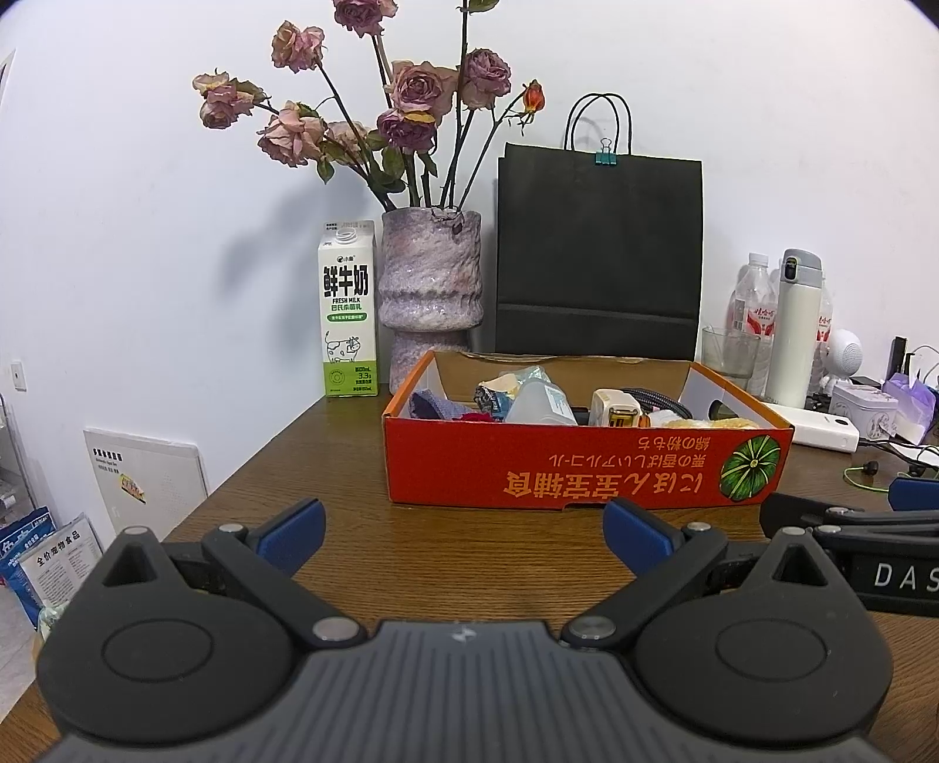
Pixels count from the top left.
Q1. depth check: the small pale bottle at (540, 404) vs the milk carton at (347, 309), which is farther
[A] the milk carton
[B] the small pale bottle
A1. A

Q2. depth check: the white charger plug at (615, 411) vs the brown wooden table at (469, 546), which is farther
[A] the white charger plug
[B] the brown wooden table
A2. A

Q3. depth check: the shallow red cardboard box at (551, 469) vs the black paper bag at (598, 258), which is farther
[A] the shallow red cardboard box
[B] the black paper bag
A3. B

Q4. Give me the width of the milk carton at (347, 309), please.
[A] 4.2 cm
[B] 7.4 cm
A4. B

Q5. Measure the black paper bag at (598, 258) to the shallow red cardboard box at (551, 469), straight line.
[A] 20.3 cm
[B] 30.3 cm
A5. B

